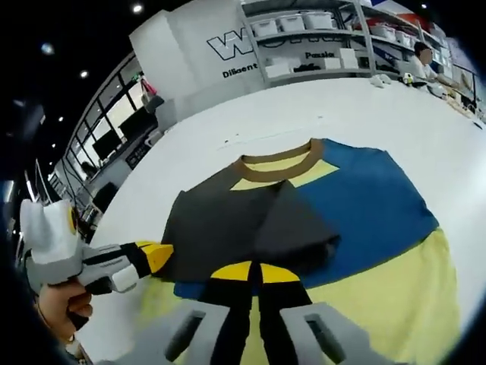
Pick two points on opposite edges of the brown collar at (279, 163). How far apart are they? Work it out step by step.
Real span ≈ 12.5 cm
Edge pixels: (240, 173), (322, 153)
Span in pixels = √((322 − 240)² + (173 − 153)²) = 84 px
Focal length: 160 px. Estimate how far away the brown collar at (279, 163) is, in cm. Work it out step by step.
Depth = focal length × real span / span in pixels = 160 × 12.5 / 84 = 23.8 cm
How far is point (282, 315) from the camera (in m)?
0.051
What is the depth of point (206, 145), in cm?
39.2
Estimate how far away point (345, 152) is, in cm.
20.3
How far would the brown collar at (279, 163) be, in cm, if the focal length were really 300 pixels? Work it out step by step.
Depth = focal length × real span / span in pixels = 300 × 12.5 / 84 = 44.6 cm
